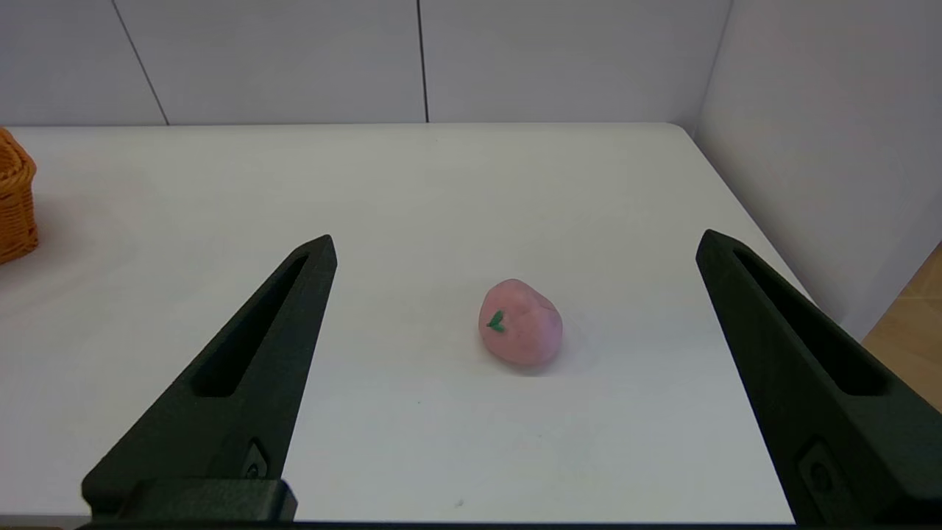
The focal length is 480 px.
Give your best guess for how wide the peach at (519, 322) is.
6.5cm
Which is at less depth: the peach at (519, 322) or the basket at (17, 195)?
The peach
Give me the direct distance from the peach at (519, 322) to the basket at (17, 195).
48.8cm
